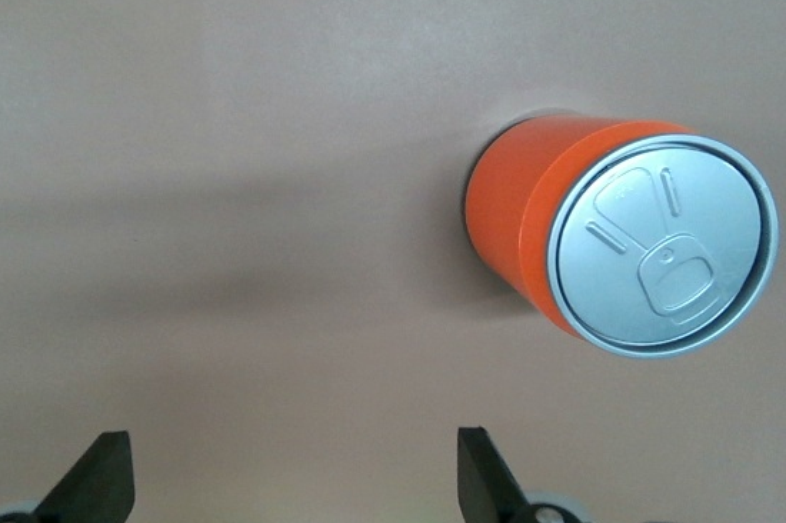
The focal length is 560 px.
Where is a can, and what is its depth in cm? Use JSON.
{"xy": [632, 229], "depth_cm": 38.4}
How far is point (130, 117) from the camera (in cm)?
56.1
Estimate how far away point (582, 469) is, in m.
0.66
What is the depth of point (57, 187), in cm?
57.6
